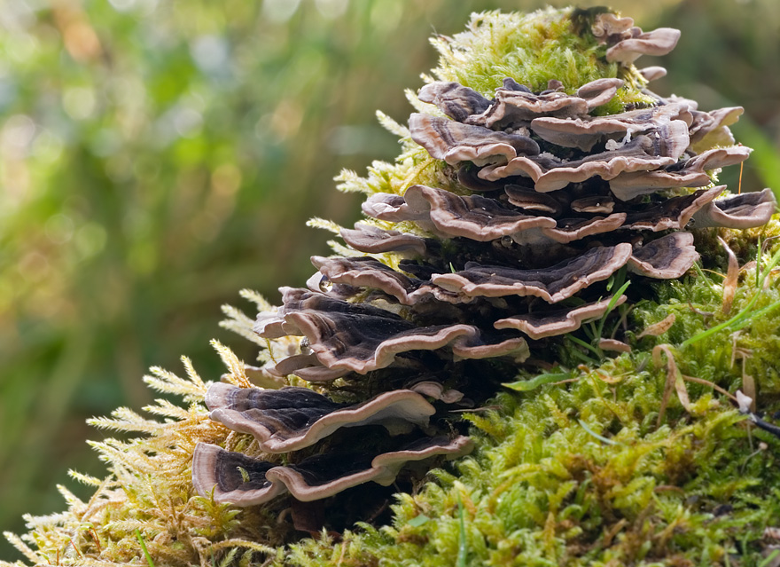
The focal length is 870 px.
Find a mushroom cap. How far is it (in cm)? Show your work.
Pixel: (307, 473)
Edges: (192, 484), (471, 446)
Size in the image = √((471 − 192)² + (484 − 446)²) = 282 px
True size ≈ 6.1 cm
Distance = focal length × true size / size in the image = 870 × 6.1 / 282 = 18.8 cm
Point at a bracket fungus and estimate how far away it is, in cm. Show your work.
Pixel: (480, 265)
Edges: (201, 492), (693, 101)
Size in the image = √((693 − 201)² + (492 − 101)²) = 628 px
True size ≈ 14.4 cm
Distance = focal length × true size / size in the image = 870 × 14.4 / 628 = 19.9 cm
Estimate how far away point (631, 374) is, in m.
0.187
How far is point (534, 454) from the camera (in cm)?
17.7
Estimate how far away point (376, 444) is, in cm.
20.3
